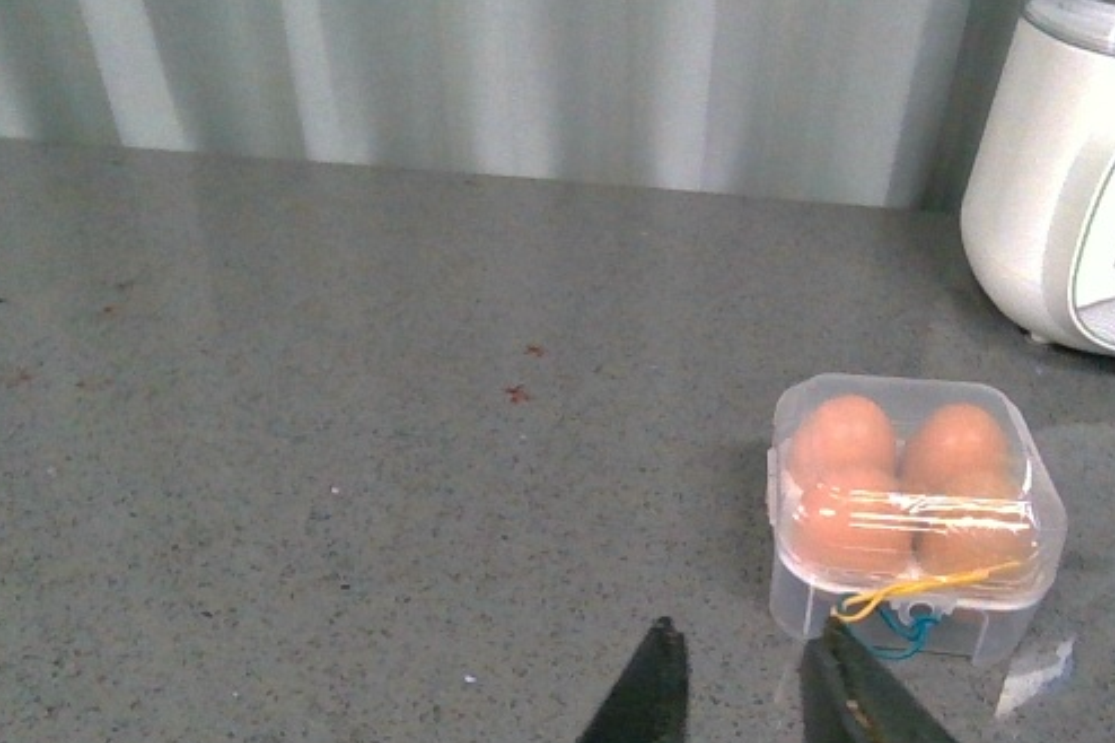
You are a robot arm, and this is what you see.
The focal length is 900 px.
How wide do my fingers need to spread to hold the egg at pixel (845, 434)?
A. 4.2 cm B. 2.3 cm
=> A
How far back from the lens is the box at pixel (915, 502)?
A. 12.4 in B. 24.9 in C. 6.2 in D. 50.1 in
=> A
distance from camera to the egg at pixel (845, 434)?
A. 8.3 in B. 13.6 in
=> B
